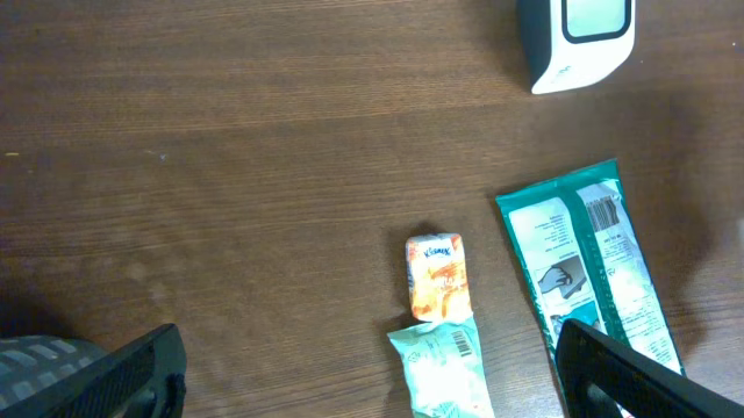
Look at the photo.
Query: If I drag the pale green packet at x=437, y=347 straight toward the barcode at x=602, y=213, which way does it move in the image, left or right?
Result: right
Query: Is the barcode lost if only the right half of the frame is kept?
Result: no
